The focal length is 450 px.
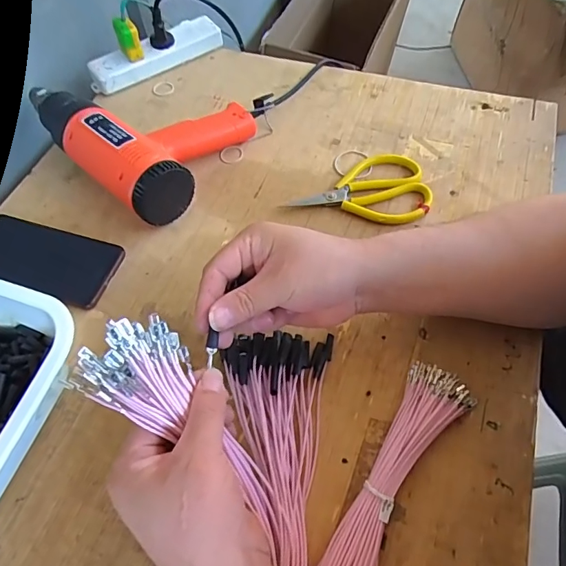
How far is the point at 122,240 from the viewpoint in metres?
0.486

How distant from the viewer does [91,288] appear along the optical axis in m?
0.457

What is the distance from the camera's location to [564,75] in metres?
1.276

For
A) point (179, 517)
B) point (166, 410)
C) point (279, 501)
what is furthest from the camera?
point (279, 501)

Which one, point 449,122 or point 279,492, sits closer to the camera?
point 279,492

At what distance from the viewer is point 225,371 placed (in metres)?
0.388

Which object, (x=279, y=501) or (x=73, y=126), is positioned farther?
(x=73, y=126)

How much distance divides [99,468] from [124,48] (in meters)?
0.521

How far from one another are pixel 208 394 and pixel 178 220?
257 mm

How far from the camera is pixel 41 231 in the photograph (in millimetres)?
490

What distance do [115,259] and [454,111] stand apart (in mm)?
451

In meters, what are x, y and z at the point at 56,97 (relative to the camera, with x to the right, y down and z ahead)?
(-0.270, -0.221, 0.532)

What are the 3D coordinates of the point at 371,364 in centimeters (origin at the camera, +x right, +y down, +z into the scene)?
(8.1, 7.4, 40.7)

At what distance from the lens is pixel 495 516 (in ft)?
1.110

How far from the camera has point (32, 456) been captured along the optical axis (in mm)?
375

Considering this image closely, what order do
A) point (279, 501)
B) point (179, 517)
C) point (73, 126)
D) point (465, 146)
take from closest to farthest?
point (179, 517)
point (279, 501)
point (73, 126)
point (465, 146)

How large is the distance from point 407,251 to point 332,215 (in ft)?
0.529

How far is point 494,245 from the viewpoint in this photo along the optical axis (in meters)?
0.370

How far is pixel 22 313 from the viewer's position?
387mm

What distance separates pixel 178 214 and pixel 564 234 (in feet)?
1.208

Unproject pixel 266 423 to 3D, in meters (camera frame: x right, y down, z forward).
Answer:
(-0.013, 0.114, 0.363)

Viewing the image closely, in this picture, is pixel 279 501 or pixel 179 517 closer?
pixel 179 517

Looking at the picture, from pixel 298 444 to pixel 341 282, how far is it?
14.1 centimetres
